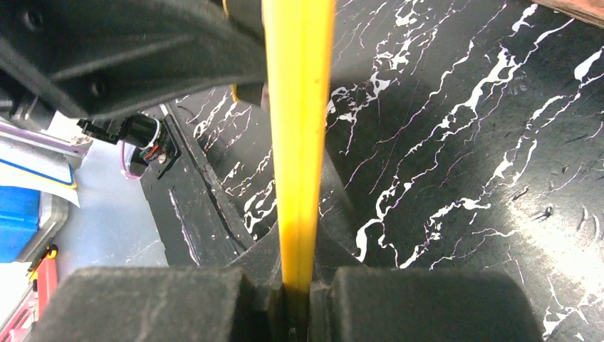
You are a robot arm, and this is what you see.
Between the spot at 201,147 and the spot at 538,38, the object deeper in the scene is the spot at 201,147.
Of the spot at 297,153 and the spot at 446,173, nearest the camera position is the spot at 297,153.
Relative to the camera, the spot at 37,261 sits at a depth of 28.7 inches.
Measured point to point, the spot at 201,147 and the spot at 446,173 are 15.0 inches apart.
